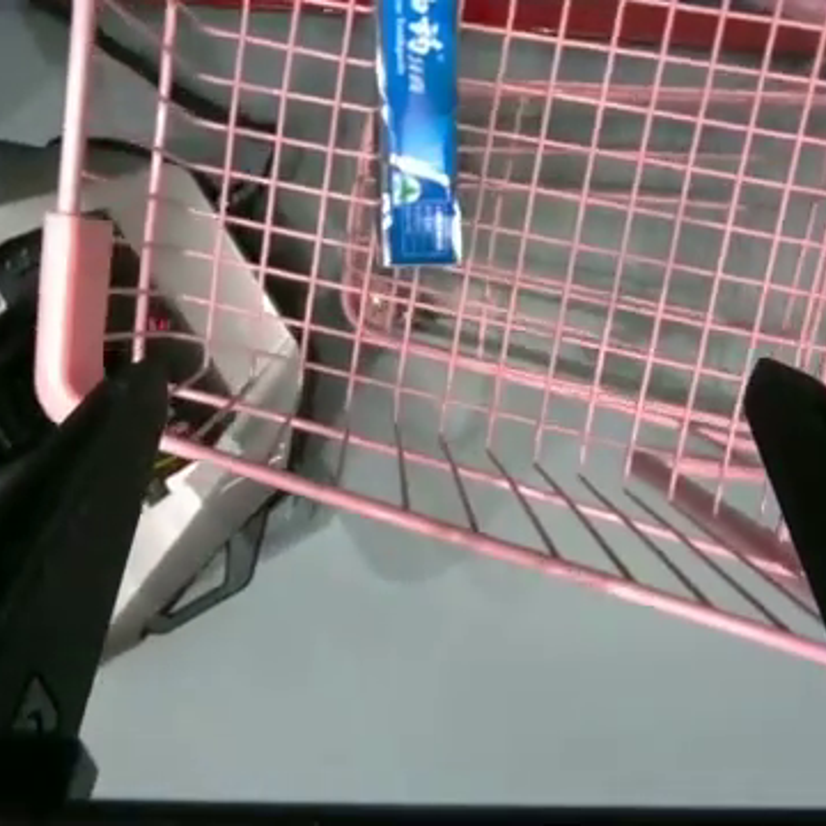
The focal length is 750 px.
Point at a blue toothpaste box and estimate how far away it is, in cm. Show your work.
Position in the image: (416, 127)
Edges: (385, 134), (456, 133)
Apparent span = sqrt((456 - 385)**2 + (134 - 133)**2) = 71 px
True span ~ 3.2 cm
Depth = focal length * true span / apparent span = 750 * 3.2 / 71 = 33.8 cm
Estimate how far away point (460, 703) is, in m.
0.997
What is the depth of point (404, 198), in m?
0.336
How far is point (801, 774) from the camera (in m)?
0.961
